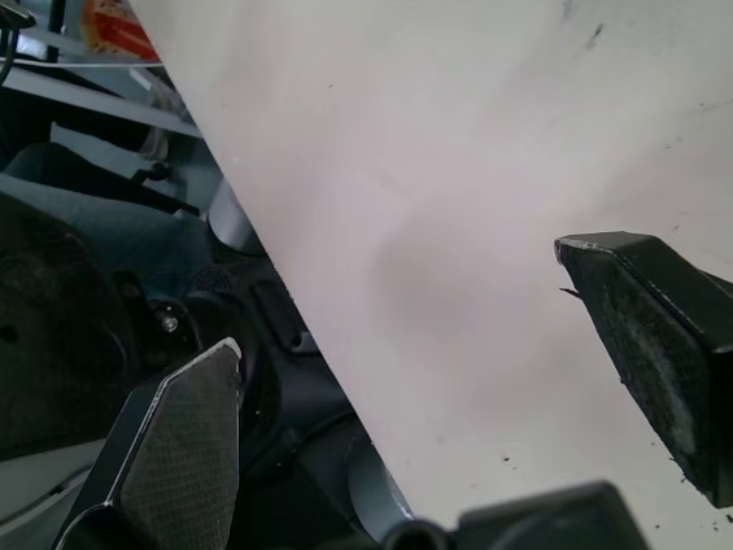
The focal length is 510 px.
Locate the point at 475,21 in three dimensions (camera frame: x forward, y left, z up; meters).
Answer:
(0.158, -0.034, 0.079)

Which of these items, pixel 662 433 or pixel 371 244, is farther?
pixel 371 244

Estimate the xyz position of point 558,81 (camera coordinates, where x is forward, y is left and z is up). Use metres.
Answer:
(0.139, -0.052, 0.053)

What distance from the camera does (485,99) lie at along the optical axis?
15.0cm

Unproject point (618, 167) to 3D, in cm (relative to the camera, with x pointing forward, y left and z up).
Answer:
(12.6, -6.2, 2.6)

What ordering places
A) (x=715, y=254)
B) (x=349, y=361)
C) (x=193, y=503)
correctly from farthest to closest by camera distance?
(x=349, y=361) → (x=715, y=254) → (x=193, y=503)

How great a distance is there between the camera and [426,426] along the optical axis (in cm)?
13.8

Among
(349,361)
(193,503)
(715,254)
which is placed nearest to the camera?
(193,503)

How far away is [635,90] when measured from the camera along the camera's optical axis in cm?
12.8

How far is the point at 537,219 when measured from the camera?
13.4 cm

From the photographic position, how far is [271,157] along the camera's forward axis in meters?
0.195

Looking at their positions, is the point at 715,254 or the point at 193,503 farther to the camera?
the point at 715,254

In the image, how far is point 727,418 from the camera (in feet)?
0.204

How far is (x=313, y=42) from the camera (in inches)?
7.77

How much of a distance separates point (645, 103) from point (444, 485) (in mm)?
109

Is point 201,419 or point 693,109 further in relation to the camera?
point 693,109

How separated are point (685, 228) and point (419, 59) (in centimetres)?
9.6

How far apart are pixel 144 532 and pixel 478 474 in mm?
87

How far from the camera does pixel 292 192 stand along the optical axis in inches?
7.25

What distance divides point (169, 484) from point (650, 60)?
142 millimetres

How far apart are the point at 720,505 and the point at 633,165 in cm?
8.2

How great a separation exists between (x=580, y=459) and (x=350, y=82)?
140 millimetres

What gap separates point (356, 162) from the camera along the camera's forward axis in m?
0.171
